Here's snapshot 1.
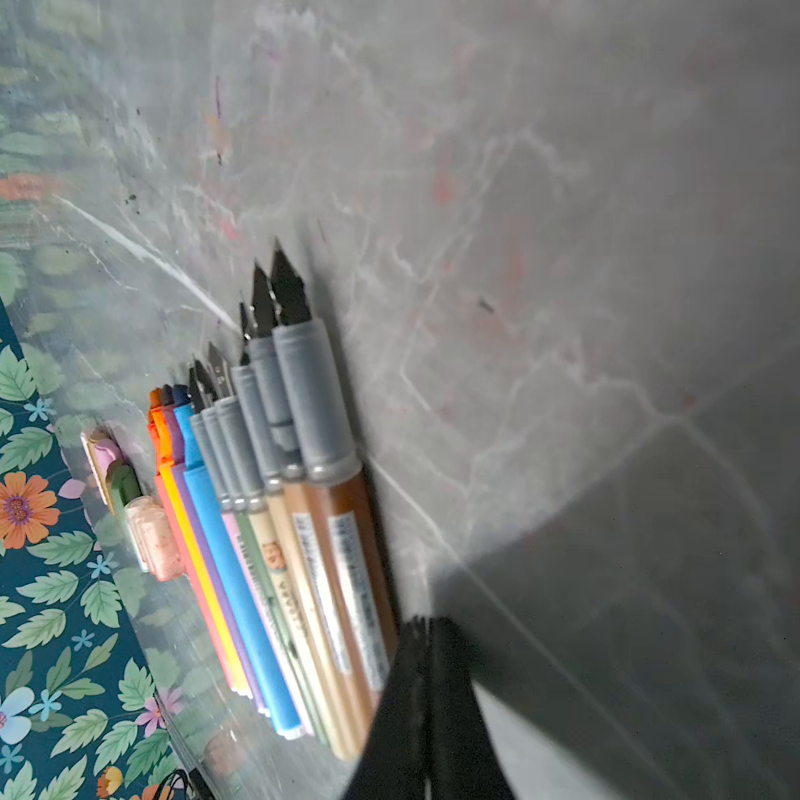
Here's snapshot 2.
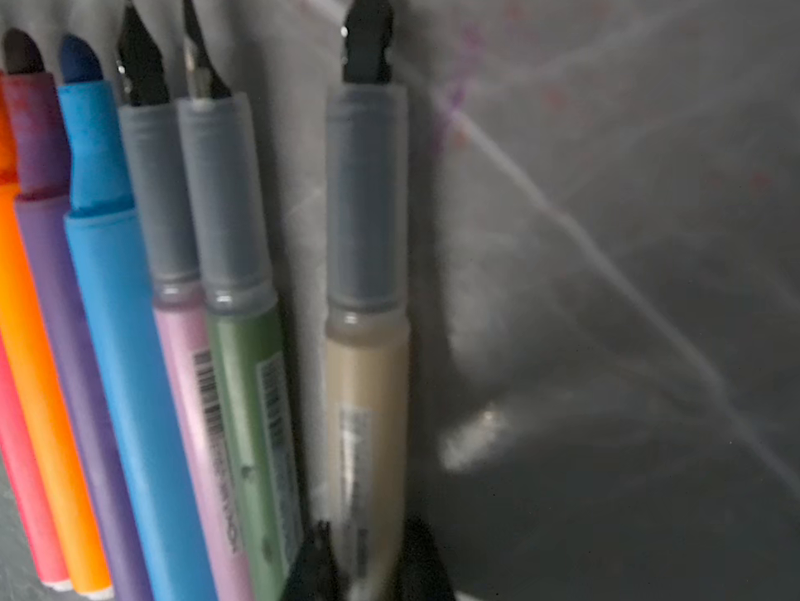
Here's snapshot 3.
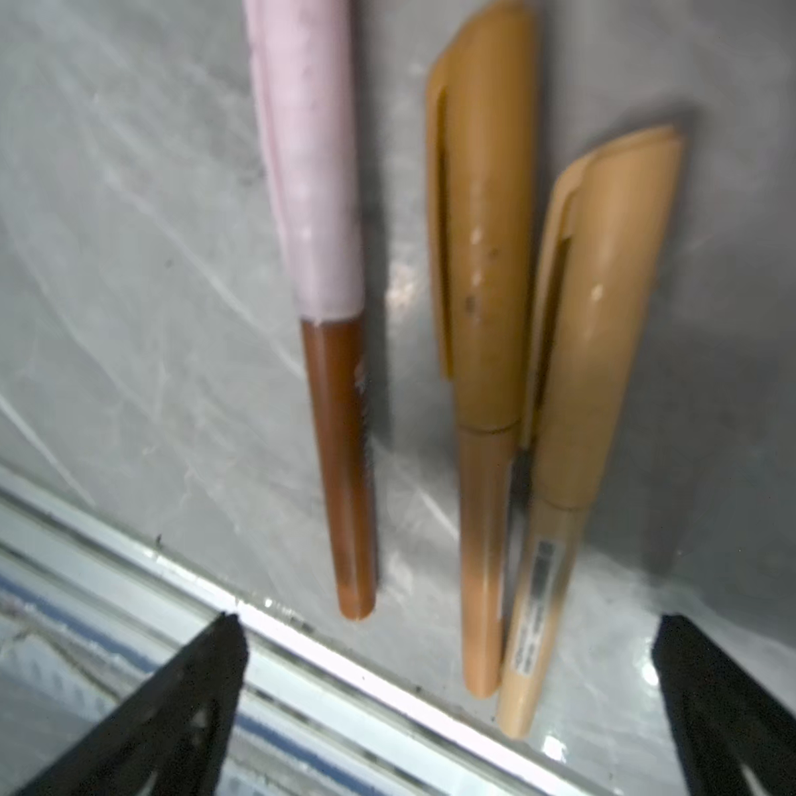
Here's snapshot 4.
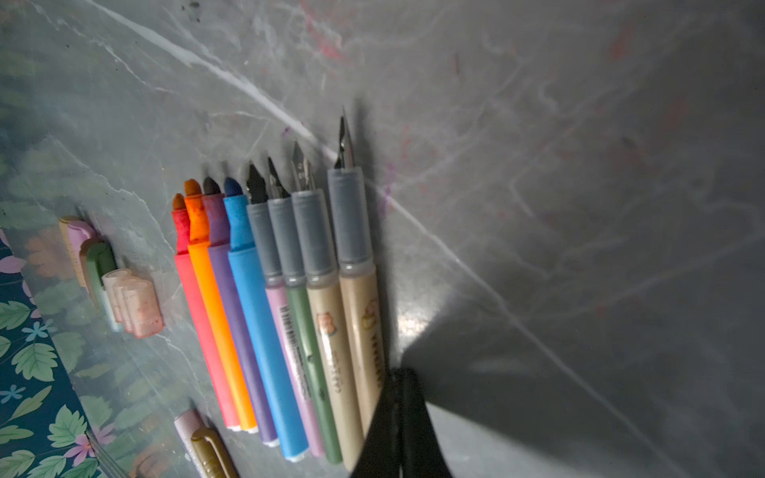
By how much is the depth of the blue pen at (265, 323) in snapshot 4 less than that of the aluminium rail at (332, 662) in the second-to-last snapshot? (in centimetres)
3.5

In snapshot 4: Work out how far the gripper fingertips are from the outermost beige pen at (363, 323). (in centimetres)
2.6

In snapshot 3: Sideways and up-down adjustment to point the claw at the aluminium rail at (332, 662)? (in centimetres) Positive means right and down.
(-3.5, 5.2)

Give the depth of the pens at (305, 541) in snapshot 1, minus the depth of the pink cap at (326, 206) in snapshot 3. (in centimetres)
3.2

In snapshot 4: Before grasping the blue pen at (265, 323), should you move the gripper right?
no

